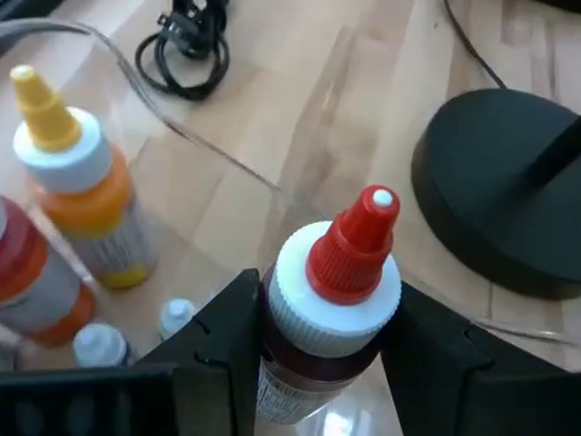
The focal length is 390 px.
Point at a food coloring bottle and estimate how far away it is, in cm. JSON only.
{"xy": [335, 285], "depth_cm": 7.8}
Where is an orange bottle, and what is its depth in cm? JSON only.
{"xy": [80, 182], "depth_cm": 12.8}
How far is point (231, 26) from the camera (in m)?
0.32
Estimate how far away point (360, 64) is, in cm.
31.9
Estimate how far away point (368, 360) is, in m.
0.09
